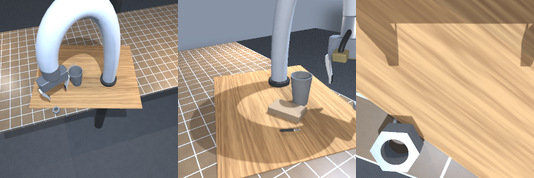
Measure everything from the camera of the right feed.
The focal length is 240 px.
How far forward of the tool tip is the nut @ [392, 157], along the tool axis? In centimeters, please. Reply in plain English.
The nut @ [392, 157] lies ahead of the gripper tips, along the gripper axis, by 7.5 cm.
Compared with the jaws, is the nut @ [392, 157] on the left or the right? Reply in plain English.
In the photo, the nut @ [392, 157] is found to the left of the gripper.
